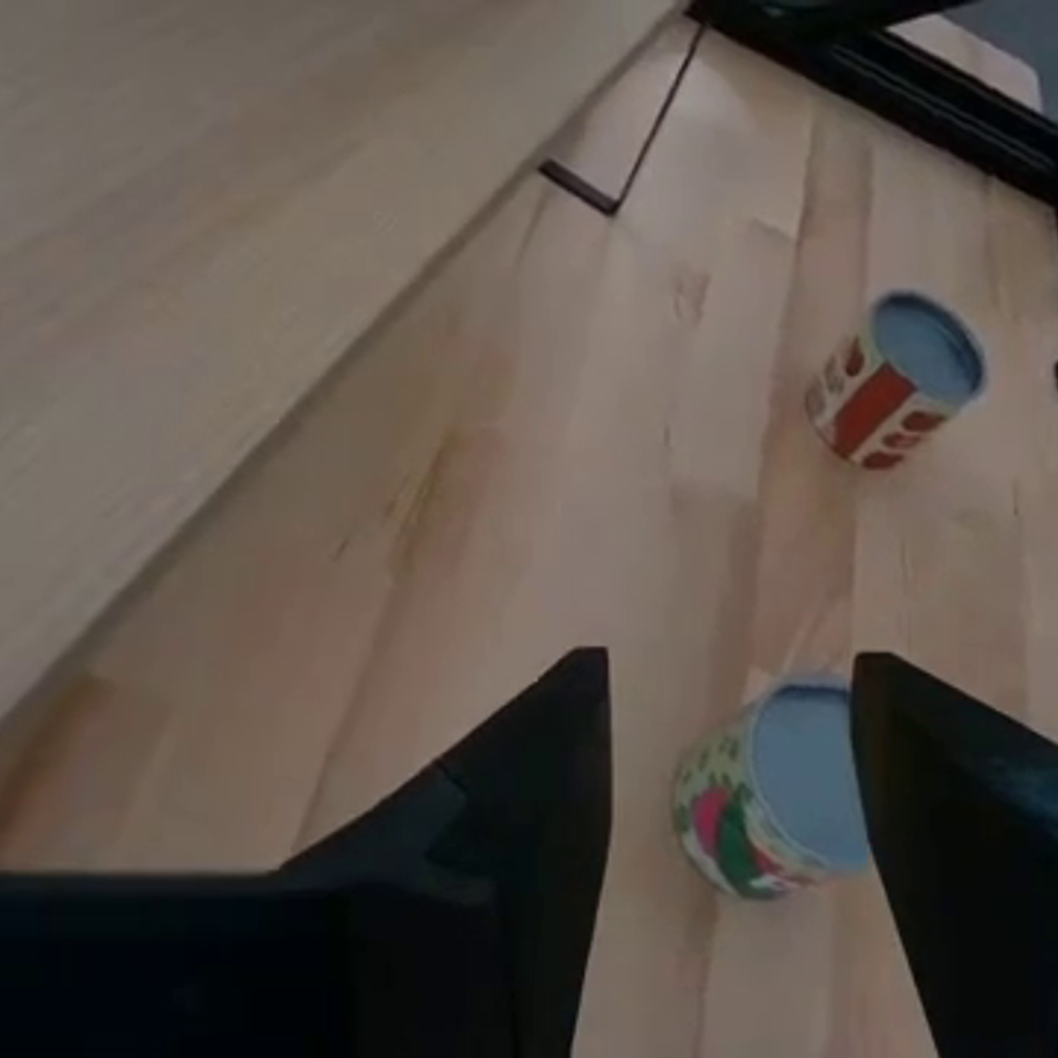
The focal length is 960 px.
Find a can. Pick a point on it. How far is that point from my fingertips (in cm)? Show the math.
Where the fingertips would meet: pixel (749, 706), depth ≈ 11.0 cm
Can: pixel (900, 380), depth ≈ 41.5 cm
Forward = object depth − fingertip depth = 41.5 − 11.0 = 30.5 cm
Right of the fingertips ≈ 9.4 cm
Down from the fingertips ≈ -8.8 cm
Distance = √(forward² + right² + down²) = √(30.5² + 9.4² + (-8.8)²) = 33.1 cm
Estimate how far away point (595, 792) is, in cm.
8.6
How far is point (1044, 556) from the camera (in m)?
0.479
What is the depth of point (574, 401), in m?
0.409
